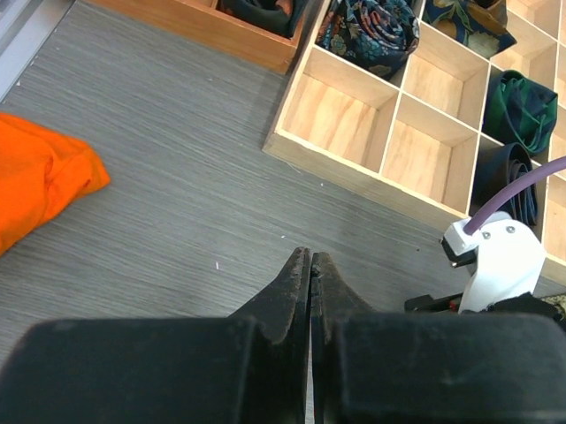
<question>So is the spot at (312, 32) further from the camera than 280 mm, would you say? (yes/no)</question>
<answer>yes</answer>
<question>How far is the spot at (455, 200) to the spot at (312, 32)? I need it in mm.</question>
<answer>239 mm</answer>
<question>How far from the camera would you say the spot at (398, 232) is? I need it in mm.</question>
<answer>417 mm</answer>
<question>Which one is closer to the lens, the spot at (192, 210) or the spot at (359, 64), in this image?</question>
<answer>the spot at (192, 210)</answer>
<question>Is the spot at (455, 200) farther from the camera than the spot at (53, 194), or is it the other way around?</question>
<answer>the spot at (455, 200)</answer>
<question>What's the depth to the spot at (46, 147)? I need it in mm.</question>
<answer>314 mm</answer>
